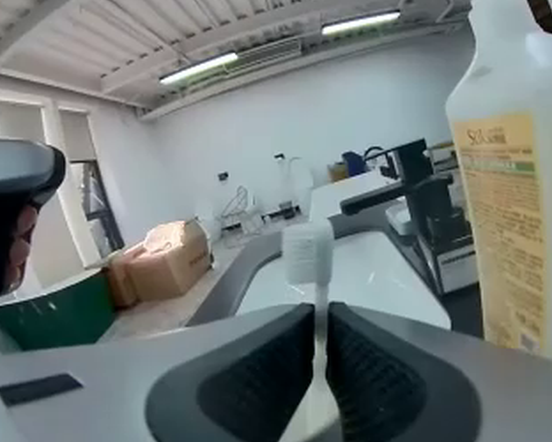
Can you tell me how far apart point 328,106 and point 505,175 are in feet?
14.87

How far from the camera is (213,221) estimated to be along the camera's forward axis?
4835 millimetres

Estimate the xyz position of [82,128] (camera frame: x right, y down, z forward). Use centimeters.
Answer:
(-296.2, -125.5, 355.1)

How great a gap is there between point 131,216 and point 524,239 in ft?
15.39

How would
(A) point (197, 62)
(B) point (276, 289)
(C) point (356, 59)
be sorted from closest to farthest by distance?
(B) point (276, 289), (A) point (197, 62), (C) point (356, 59)

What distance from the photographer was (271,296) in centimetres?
49.0

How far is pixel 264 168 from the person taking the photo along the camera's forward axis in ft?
15.16

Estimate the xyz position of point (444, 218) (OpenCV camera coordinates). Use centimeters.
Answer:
(19.8, 0.2, 27.8)

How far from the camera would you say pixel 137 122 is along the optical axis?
449.5 centimetres

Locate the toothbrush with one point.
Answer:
(306,255)

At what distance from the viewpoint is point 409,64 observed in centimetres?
370.4

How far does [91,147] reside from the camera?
3.69 m

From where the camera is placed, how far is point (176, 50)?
117.65 inches

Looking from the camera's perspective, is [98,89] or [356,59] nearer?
[98,89]

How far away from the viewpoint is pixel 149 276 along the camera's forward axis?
2796 mm

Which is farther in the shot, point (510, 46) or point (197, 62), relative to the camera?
point (197, 62)

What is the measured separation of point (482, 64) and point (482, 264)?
0.454ft

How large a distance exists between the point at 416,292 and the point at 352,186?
6.824 feet
